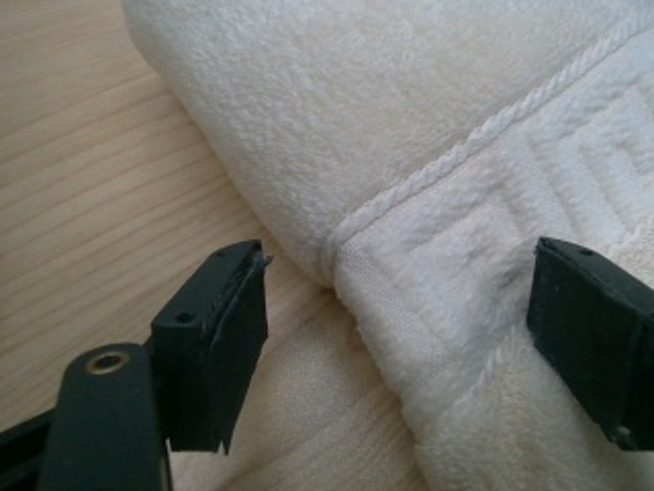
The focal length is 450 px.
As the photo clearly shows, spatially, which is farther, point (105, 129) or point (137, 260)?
point (105, 129)

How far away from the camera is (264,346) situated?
118 mm

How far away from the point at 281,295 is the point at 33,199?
0.276 ft

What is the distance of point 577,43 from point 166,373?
12.5 centimetres

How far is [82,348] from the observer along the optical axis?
117 millimetres

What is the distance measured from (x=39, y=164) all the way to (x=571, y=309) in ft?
0.52

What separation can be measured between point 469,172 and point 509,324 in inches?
1.49

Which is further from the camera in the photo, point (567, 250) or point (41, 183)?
point (41, 183)

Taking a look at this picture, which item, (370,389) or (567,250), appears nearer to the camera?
(567,250)

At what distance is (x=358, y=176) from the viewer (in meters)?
0.10

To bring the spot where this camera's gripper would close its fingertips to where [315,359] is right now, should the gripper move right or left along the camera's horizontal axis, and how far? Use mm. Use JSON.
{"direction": "left", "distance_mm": 19}

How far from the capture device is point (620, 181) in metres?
0.11

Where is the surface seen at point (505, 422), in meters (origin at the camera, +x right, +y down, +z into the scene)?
(0.033, 0.032, 0.079)

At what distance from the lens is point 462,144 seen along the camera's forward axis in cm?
10.5

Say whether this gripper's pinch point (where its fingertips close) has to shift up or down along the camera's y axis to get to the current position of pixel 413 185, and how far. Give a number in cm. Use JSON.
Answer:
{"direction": "up", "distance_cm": 2.2}

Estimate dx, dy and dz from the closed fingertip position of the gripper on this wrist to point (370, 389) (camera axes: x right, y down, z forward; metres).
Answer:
(-0.005, 0.029, 0.000)

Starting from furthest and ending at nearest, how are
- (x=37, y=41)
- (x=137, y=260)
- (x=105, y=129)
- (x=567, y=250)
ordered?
(x=37, y=41) > (x=105, y=129) > (x=137, y=260) > (x=567, y=250)

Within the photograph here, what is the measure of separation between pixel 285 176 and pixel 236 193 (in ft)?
0.14

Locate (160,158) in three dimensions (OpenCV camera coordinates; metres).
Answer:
(-0.055, -0.029, 0.151)

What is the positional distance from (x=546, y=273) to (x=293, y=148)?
0.06m

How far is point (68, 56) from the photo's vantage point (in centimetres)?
17.7

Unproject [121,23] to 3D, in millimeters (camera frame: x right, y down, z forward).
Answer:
(-86, -93, 189)

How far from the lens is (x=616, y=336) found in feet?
0.22

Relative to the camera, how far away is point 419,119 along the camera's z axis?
106 mm

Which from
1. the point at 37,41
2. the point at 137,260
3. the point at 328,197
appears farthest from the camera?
the point at 37,41

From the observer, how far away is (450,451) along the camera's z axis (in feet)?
0.26

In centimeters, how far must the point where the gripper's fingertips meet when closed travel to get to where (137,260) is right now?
7.3
